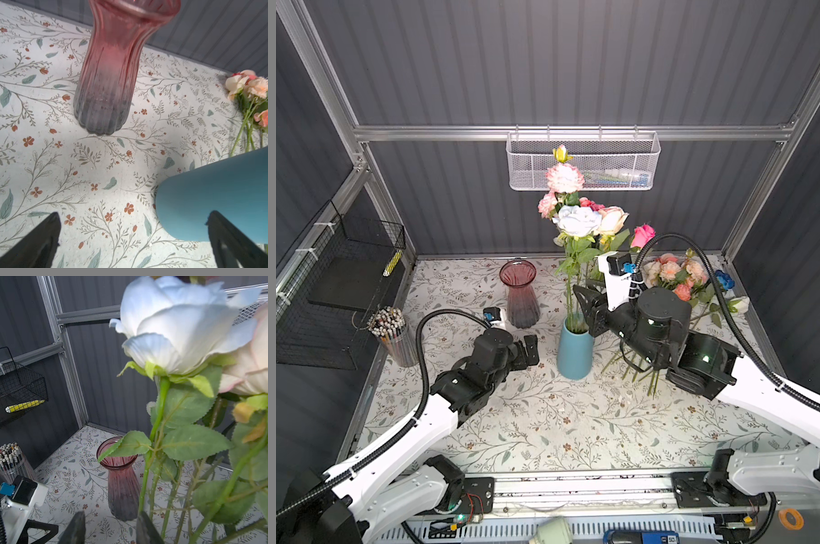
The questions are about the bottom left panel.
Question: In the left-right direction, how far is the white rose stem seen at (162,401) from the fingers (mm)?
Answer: Right: 43 millimetres.

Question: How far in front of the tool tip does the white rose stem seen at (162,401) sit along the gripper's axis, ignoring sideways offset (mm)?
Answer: ~82 millimetres.

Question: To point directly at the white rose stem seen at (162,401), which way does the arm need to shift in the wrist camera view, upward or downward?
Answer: Up.

